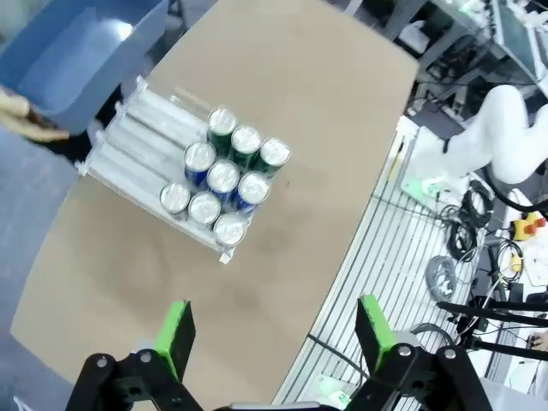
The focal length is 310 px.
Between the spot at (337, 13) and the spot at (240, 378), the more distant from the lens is the spot at (337, 13).
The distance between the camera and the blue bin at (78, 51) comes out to 405 mm.
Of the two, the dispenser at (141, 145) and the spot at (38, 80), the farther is the dispenser at (141, 145).
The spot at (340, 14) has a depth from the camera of 789 mm.
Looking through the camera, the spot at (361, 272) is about 812 mm away.
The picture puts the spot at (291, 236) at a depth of 649 mm.
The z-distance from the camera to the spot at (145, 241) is 584 mm.
